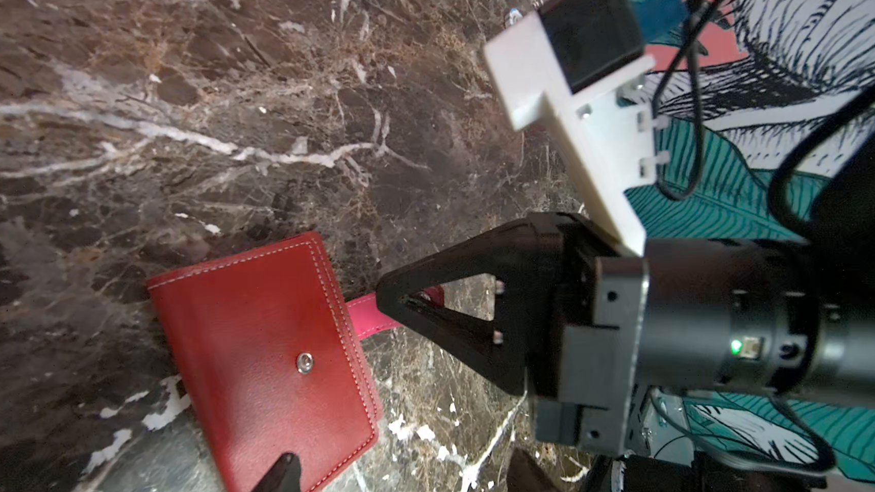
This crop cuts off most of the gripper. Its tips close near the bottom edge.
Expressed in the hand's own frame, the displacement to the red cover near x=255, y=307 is 6.3 cm left, 0.9 cm up and 6.5 cm forward.
